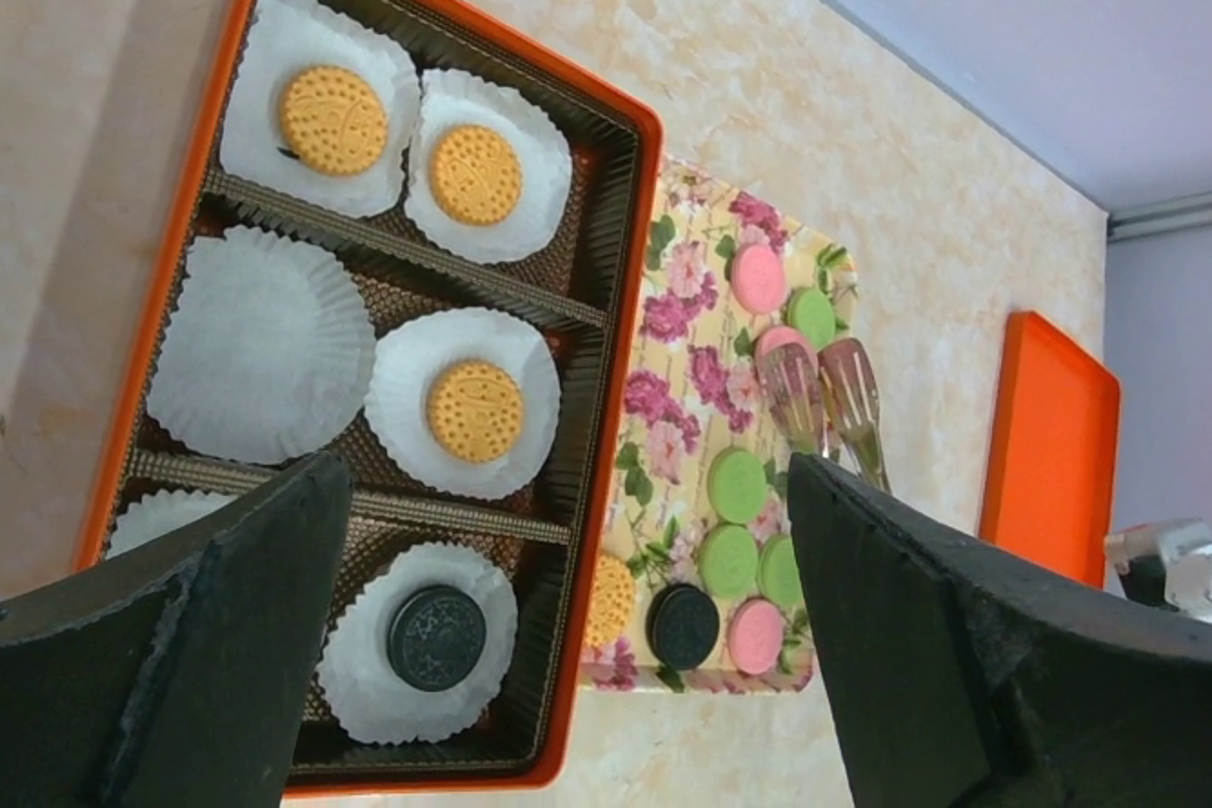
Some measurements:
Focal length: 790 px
After spinning the image a half circle, would the orange cookie at (329, 104) lie right or left of centre? Return JSON.
=> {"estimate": "right"}
Which arrow key, left or right, moves a cursor on this image from the black cookie at (437, 634) toward the pink cookie at (758, 618)? Return JSON.
=> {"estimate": "right"}
